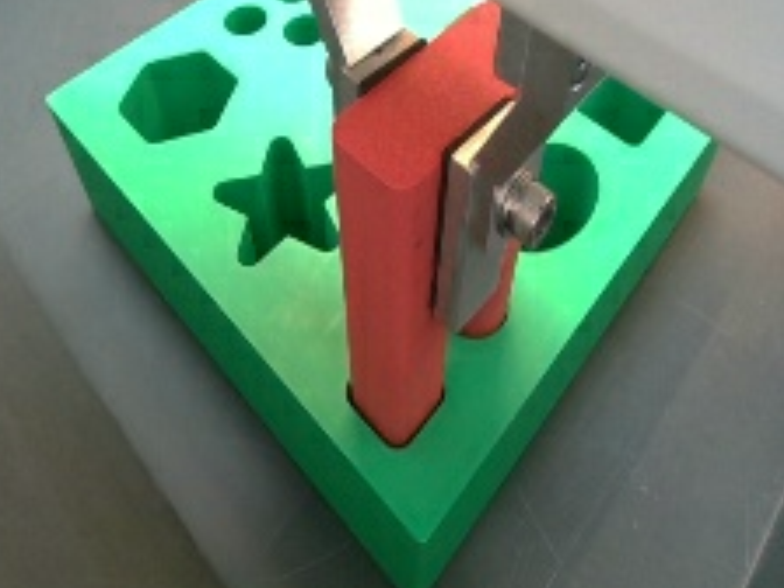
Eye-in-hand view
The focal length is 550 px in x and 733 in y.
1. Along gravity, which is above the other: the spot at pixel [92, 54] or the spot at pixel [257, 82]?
the spot at pixel [257, 82]
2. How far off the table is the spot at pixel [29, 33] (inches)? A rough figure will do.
0 inches
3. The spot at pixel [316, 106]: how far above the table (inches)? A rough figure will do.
2 inches
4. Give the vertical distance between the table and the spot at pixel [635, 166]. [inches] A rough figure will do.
2 inches
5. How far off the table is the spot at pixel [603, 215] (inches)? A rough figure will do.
2 inches
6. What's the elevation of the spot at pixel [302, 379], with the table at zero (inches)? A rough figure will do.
2 inches
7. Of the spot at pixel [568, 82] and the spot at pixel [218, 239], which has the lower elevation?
the spot at pixel [218, 239]
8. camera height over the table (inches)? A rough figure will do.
8 inches
